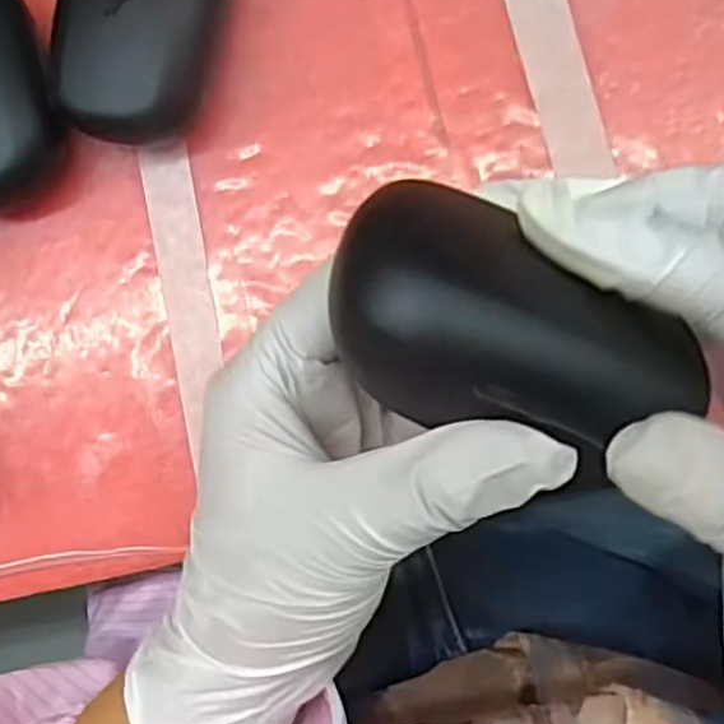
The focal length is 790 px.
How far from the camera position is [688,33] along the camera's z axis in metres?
0.282

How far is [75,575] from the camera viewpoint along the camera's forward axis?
1.013 ft

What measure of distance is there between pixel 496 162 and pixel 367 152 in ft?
0.149

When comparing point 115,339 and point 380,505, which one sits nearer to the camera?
point 380,505

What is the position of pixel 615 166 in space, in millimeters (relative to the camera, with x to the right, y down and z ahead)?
(85, -65, 284)

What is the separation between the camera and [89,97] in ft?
0.879

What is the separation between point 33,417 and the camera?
31.0cm

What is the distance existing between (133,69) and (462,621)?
24.8 centimetres

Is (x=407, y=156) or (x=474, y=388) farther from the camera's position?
(x=407, y=156)

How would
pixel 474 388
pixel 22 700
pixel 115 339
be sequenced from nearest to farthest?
pixel 474 388
pixel 22 700
pixel 115 339

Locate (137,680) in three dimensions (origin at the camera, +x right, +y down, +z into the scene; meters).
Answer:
(-0.064, 0.091, 0.214)

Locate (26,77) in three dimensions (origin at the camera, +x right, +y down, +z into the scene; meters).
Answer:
(-0.120, -0.101, 0.283)

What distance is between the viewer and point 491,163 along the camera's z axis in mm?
288

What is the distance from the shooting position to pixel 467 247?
173 mm

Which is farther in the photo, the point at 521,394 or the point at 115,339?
the point at 115,339

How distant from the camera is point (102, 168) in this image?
305mm

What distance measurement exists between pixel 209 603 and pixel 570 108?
20.4 cm

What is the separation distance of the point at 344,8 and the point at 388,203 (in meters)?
0.148

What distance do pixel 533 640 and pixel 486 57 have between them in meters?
0.208

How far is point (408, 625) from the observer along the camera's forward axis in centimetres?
33.1

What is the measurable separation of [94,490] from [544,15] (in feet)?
0.781

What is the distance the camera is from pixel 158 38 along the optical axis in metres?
0.268

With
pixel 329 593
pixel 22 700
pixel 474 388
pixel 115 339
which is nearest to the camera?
pixel 474 388
